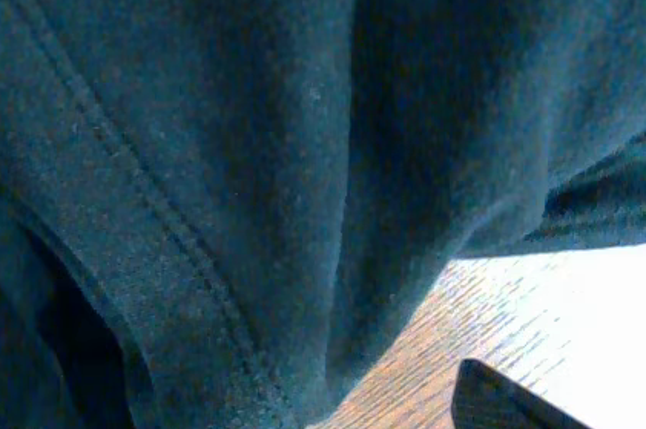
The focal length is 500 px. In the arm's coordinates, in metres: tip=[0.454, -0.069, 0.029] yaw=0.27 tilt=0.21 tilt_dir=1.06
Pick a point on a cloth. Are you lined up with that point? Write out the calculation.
Cloth: pixel (214, 127)
Where the gripper would land: (249, 388)
Gap right in the image: about -0.005 m
Gap up in the image: about 0.048 m
Image right, in the arm's axes = (cos(yaw), sin(yaw)) = (cos(0.27), sin(0.27)) = (0.964, 0.267)
Image up, in the arm's axes = (-sin(yaw), cos(yaw)) = (-0.267, 0.964)
Move = gap right * image right + gap up * image up = -0.005 * (0.964, 0.267) + 0.048 * (-0.267, 0.964) = (-0.018, 0.045) m
New position = tip + move = (0.454, -0.069) + (-0.018, 0.045) = (0.436, -0.024) m
Length of the move = sqrt((-0.018)^2 + 0.045^2) = 0.048 m
Lined up (within 0.02 m)? 0.048 >= 0.02, so no
